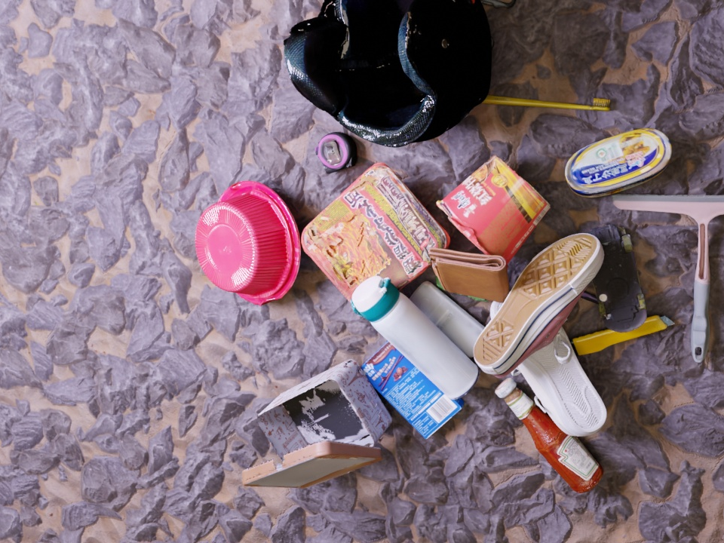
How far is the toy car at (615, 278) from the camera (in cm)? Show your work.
Edges: (604, 225), (628, 331)
Physical size parallel to the image plane ~ 15.8 cm
Size in the image = sqrt((628 - 604)**2 + (331 - 225)**2) = 109 px
Focal length ~ 690 px
Distance = focal length * physical size / size in the image = 690 * 15.8 / 109 = 100.0 cm
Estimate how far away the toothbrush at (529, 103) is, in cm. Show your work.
Edges: (482, 102), (610, 104)
Physical size parallel to the image plane ~ 18.2 cm
Size in the image = sqrt((610 - 482)**2 + (104 - 102)**2) = 128 px
Distance = focal length * physical size / size in the image = 690 * 18.2 / 128 = 98.1 cm
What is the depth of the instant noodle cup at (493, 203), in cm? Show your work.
Edges: (464, 180), (525, 241)
Physical size parallel to the image plane ~ 12.1 cm
Size in the image = sqrt((525 - 464)**2 + (241 - 180)**2) = 86 px
Distance = focal length * physical size / size in the image = 690 * 12.1 / 86 = 97.1 cm
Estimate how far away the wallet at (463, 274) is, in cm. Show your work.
Edges: (432, 270), (508, 280)
Physical size parallel to the image plane ~ 10.6 cm
Size in the image = sqrt((508 - 432)**2 + (280 - 270)**2) = 77 px
Distance = focal length * physical size / size in the image = 690 * 10.6 / 77 = 95.0 cm
